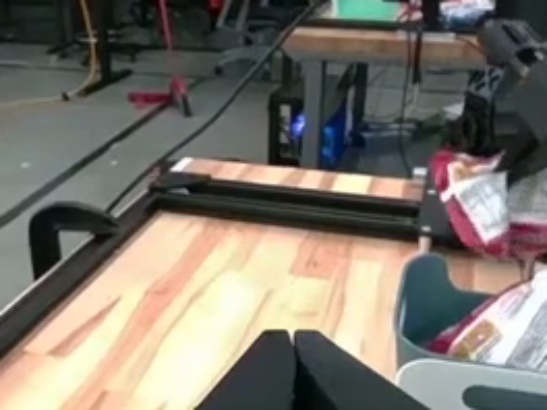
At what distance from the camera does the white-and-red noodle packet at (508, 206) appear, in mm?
570
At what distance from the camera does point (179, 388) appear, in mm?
498
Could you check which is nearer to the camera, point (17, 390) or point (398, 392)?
point (398, 392)
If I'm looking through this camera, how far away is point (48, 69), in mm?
5130
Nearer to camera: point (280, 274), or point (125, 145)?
point (280, 274)
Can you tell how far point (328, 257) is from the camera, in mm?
701
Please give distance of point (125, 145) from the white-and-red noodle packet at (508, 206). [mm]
3171
